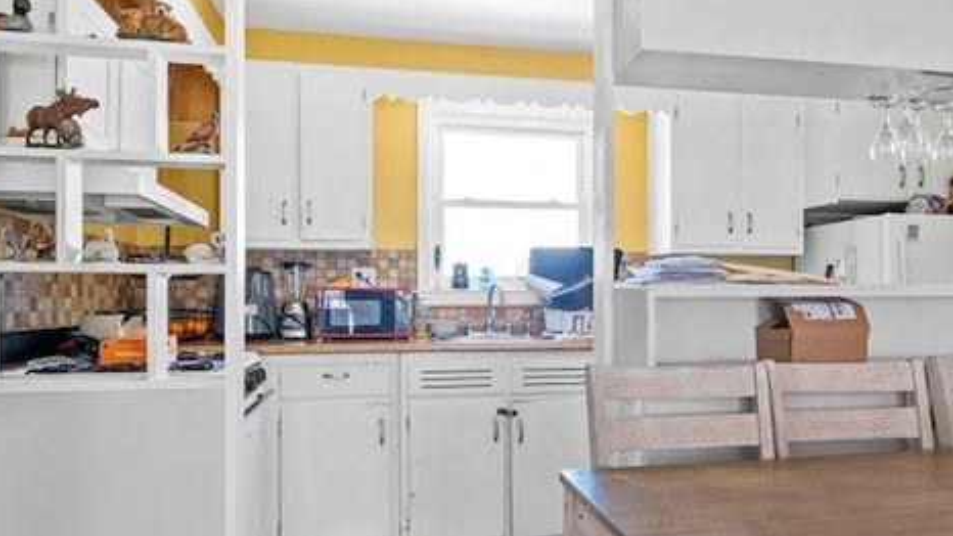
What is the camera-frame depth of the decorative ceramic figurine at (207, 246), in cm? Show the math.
Edges: (183, 251), (225, 251)
Real size across the line of sight ≈ 13.5 cm
Size in the image = 225 - 183 = 42 px
Focal length ≈ 740 px
Depth = focal length · real size / size in the image = 740 · 13.5 / 42 = 237.9 cm
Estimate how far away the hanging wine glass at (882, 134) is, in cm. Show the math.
Edges: (884, 106), (884, 159)
Real size across the line of sight ≈ 15.8 cm
Size in the image = 159 - 106 = 53 px
Depth = focal length · real size / size in the image = 740 · 15.8 / 53 = 220.6 cm
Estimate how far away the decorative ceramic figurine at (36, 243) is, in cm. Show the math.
Edges: (38, 221), (38, 260)
Real size across the line of sight ≈ 10.4 cm
Size in the image = 260 - 221 = 39 px
Depth = focal length · real size / size in the image = 740 · 10.4 / 39 = 197.3 cm
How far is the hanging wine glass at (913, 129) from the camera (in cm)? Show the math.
Edges: (905, 104), (917, 161)
Real size across the line of sight ≈ 17.1 cm
Size in the image = √((917 - 905)² + (161 - 104)²) = 58 px
Depth = focal length · real size / size in the image = 740 · 17.1 / 58 = 218.2 cm
